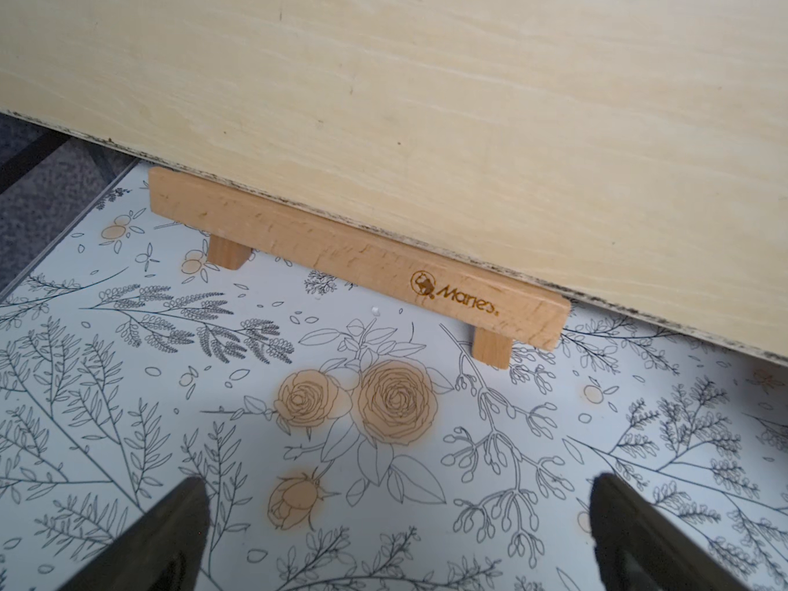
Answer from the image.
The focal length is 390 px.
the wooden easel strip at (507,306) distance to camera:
15 centimetres.
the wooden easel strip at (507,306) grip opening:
2 centimetres.
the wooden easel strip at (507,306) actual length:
19 centimetres.
